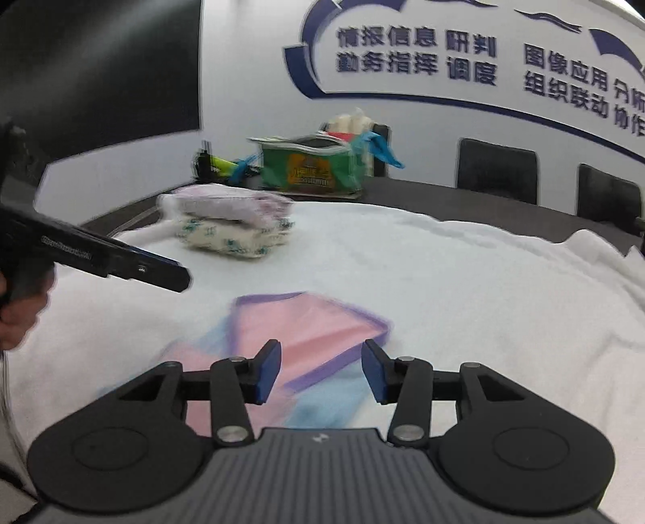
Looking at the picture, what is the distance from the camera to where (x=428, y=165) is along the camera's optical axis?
232.4 centimetres

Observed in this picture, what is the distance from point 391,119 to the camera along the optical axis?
7.472 feet

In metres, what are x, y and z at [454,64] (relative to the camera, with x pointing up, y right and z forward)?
(1.703, 1.077, 1.841)

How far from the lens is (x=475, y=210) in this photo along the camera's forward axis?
0.69m

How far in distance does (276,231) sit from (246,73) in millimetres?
2955

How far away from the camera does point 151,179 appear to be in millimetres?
2057

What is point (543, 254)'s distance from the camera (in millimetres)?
438

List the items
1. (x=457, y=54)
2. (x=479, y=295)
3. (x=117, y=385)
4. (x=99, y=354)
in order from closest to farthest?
(x=117, y=385) < (x=99, y=354) < (x=479, y=295) < (x=457, y=54)

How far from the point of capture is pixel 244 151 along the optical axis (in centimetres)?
287.4

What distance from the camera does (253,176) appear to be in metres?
0.99

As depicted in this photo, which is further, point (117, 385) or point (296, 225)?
point (296, 225)

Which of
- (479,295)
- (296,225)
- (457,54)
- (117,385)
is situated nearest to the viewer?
(117,385)

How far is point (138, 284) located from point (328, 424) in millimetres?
324

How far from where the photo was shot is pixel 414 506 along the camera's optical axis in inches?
1.46

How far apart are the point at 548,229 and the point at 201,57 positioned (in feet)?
9.54

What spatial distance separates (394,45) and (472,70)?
685 mm

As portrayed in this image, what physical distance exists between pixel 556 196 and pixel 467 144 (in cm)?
133.2

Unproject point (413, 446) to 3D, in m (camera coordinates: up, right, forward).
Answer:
(-0.036, 0.019, 0.053)

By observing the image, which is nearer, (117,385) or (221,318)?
(117,385)

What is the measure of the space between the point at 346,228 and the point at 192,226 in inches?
10.38

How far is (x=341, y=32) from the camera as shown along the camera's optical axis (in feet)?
6.68

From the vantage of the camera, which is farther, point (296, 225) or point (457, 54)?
point (457, 54)

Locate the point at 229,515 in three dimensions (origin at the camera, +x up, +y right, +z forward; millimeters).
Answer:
(-39, -15, 35)
